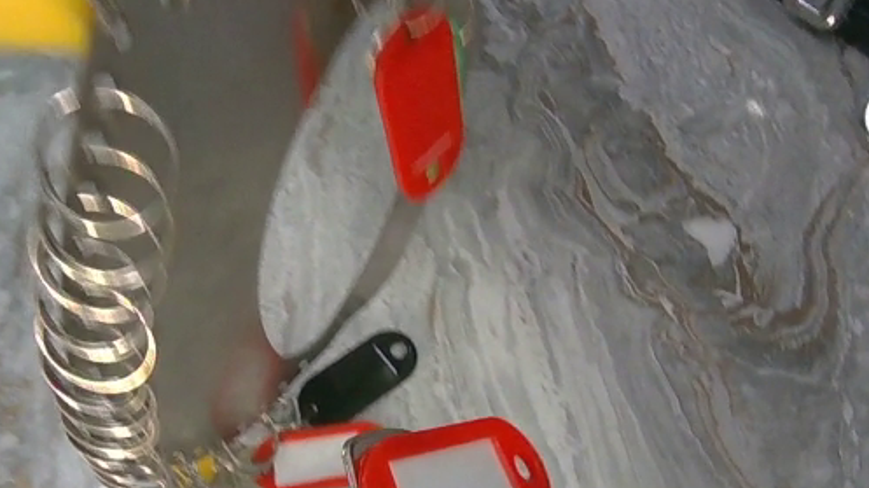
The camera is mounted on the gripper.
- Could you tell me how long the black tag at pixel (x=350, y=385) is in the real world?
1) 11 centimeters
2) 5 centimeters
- 2
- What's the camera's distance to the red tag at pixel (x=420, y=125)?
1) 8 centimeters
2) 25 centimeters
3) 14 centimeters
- 3
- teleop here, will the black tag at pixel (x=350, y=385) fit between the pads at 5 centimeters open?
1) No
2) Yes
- 2
